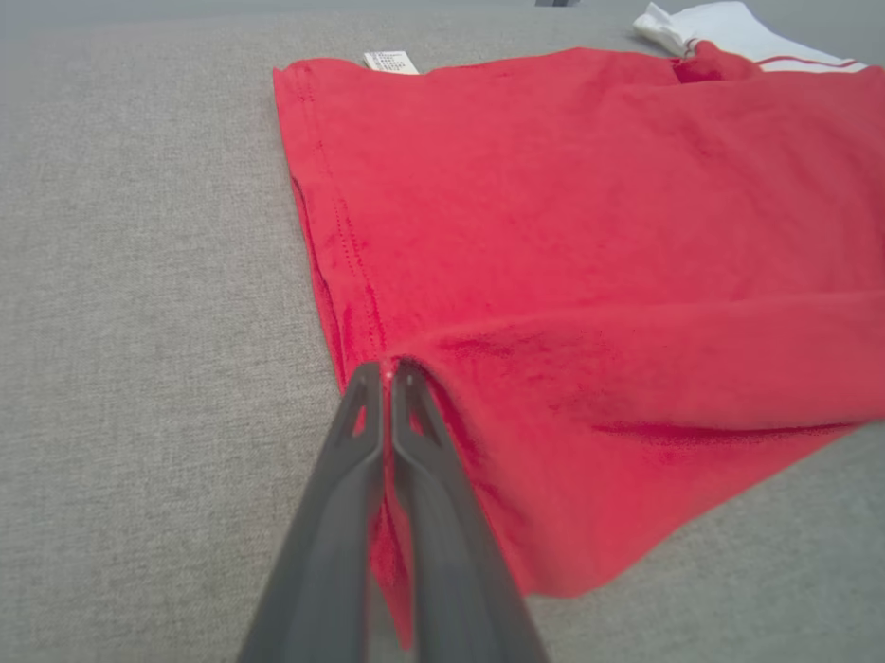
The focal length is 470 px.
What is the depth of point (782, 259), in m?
0.198
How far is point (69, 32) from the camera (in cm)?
27.5
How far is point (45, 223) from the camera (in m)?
0.186
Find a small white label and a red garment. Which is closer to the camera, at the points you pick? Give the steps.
Small white label: pixel (391, 62), depth ≈ 26.3 cm
Red garment: pixel (644, 235), depth ≈ 19.9 cm
Comparison: 19.9 < 26.3
Closer: red garment
